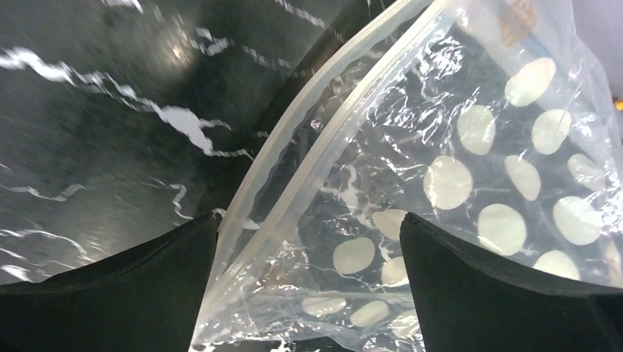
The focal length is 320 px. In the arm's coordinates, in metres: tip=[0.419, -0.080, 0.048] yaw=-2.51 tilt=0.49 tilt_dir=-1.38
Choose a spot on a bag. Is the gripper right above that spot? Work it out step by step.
Bag: at (466, 138)
Spot straight below the gripper: (296, 193)
Offset right in the image ~ 0.105 m
Offset up in the image ~ 0.022 m
Image right, in the arm's axes = (cos(yaw), sin(yaw)) = (cos(-2.51), sin(-2.51)) = (-0.807, -0.590)
Image up, in the arm's axes = (-sin(yaw), cos(yaw)) = (0.590, -0.807)
Move = offset right * image right + offset up * image up = 0.105 * (-0.807, -0.590) + 0.022 * (0.590, -0.807) = (-0.072, -0.080) m
New position = tip + move = (0.419, -0.080) + (-0.072, -0.080) = (0.347, -0.160) m
Length of the move = sqrt((-0.072)**2 + (-0.080)**2) = 0.108 m
Lined up (within 0.02 m)? 0.108 >= 0.02, so no
